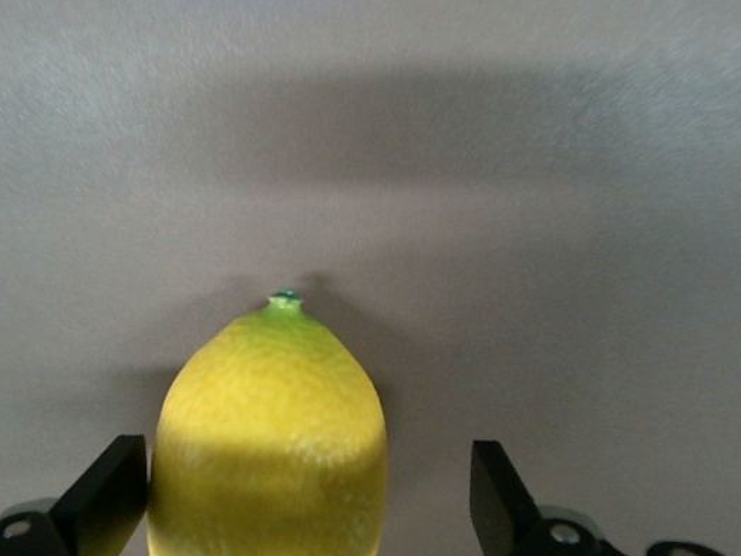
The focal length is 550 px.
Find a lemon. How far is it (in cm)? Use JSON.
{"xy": [269, 468], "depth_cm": 12.3}
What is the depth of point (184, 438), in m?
0.130
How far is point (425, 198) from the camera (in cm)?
16.0
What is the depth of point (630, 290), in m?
0.171
